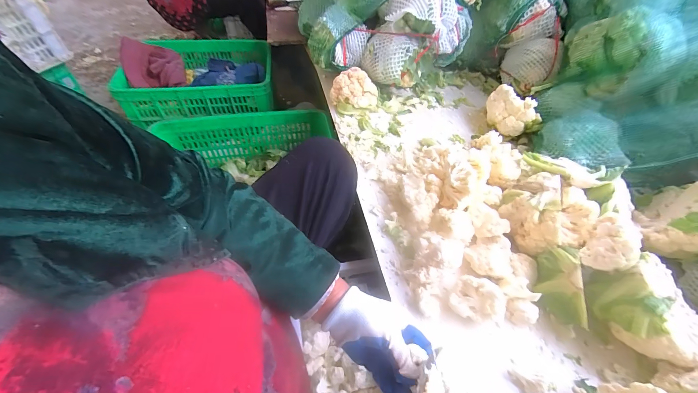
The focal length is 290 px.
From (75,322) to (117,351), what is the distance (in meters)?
0.03

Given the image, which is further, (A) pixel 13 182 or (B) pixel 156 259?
(B) pixel 156 259

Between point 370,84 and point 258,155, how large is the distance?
45.5 cm

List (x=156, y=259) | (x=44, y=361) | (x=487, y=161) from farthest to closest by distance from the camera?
(x=487, y=161) > (x=156, y=259) > (x=44, y=361)

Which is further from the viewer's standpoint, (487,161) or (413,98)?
(413,98)

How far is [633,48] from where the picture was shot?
0.60m

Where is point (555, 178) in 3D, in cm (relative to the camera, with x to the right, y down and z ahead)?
(40.4, -3.6, 57.2)

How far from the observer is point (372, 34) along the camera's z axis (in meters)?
0.79

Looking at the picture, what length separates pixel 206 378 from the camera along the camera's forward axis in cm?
22.4

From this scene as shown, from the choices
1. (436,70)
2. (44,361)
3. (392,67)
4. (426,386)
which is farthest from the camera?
(436,70)

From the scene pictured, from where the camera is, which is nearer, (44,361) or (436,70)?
(44,361)

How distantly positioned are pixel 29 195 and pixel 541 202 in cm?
62.9

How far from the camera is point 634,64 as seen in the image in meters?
0.63

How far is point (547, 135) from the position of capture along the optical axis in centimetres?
67.3

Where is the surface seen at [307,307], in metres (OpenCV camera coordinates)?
(-0.050, 0.135, 0.358)

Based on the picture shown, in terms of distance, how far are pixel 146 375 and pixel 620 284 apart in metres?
0.62

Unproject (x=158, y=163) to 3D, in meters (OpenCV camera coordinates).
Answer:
(-0.176, -0.031, 0.271)

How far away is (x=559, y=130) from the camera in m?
0.66

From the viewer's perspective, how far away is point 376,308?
36.9 centimetres

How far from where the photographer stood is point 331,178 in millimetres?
516

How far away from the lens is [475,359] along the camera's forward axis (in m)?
0.47

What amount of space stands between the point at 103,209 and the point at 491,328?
0.55 metres

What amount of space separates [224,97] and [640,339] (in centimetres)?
119.6
